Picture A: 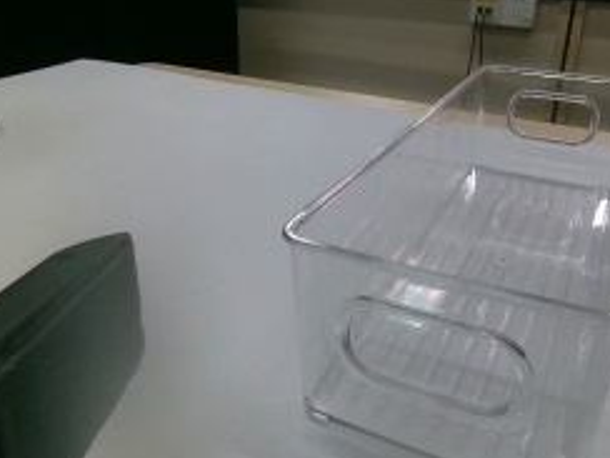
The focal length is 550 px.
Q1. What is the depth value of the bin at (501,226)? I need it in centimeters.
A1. about 30.4 centimetres

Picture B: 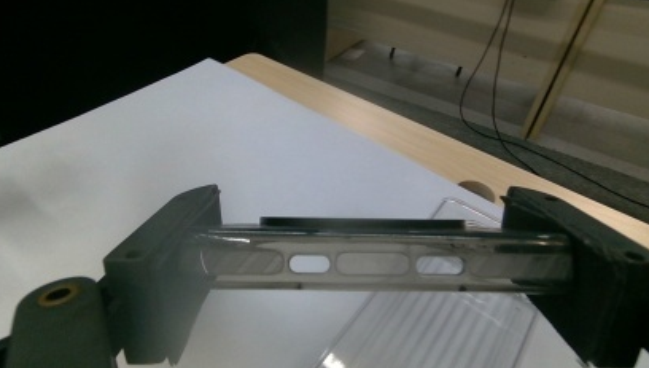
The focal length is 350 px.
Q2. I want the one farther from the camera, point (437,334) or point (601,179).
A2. point (601,179)

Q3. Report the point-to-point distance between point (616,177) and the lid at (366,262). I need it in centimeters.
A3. about 171.1 centimetres

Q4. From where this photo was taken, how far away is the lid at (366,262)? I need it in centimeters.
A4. about 7.4 centimetres

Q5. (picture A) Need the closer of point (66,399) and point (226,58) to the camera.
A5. point (66,399)

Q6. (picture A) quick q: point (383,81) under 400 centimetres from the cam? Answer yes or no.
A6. yes

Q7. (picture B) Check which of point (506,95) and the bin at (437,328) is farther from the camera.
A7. point (506,95)

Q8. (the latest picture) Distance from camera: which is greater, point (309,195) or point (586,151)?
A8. point (586,151)

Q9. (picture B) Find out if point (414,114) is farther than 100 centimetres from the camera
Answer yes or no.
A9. yes

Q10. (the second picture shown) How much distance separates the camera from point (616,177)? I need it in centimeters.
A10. about 134.3 centimetres

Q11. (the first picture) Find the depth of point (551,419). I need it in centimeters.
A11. about 14.3 centimetres

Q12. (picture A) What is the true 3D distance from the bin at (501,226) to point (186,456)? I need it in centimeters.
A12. about 20.7 centimetres

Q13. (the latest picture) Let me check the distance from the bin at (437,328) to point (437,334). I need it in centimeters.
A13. about 0.4 centimetres

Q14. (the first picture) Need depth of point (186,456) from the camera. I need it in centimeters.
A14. about 18.5 centimetres

